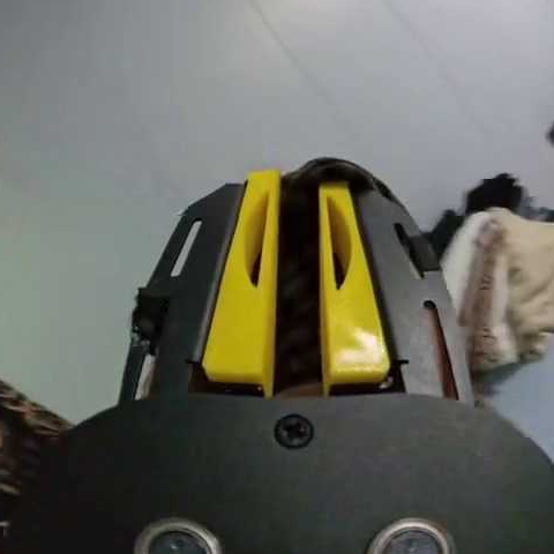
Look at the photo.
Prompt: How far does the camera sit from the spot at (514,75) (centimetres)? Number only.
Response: 109.6

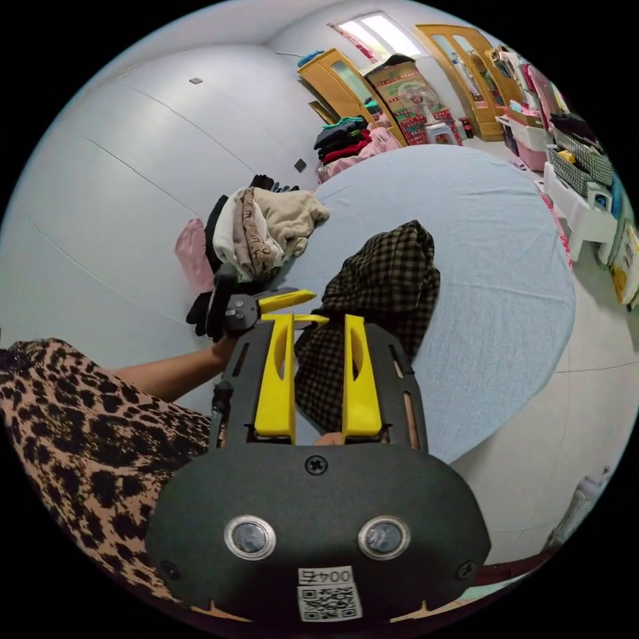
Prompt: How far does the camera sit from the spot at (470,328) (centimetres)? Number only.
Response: 26.5

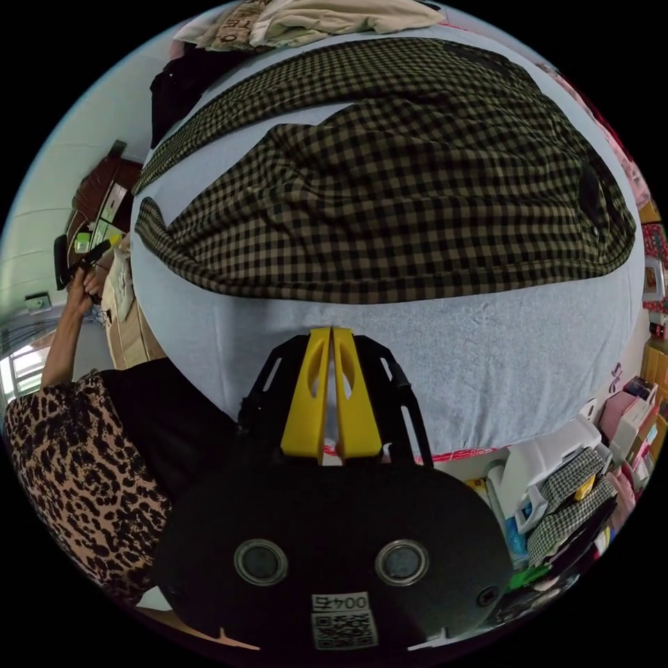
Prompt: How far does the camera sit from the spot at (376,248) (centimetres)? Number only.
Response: 18.7

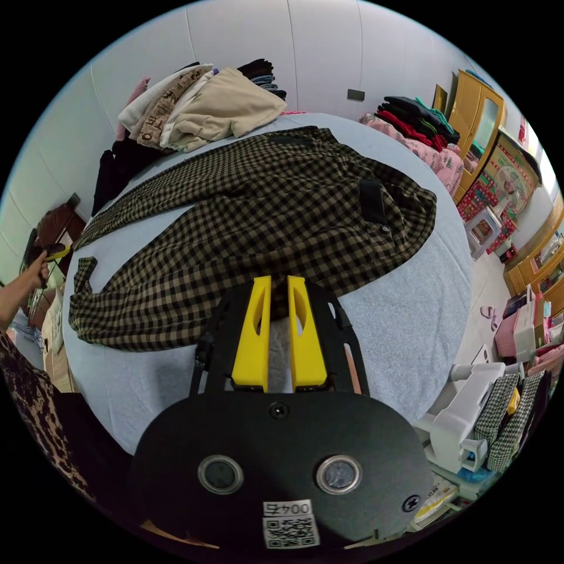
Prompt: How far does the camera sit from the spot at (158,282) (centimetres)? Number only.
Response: 21.8

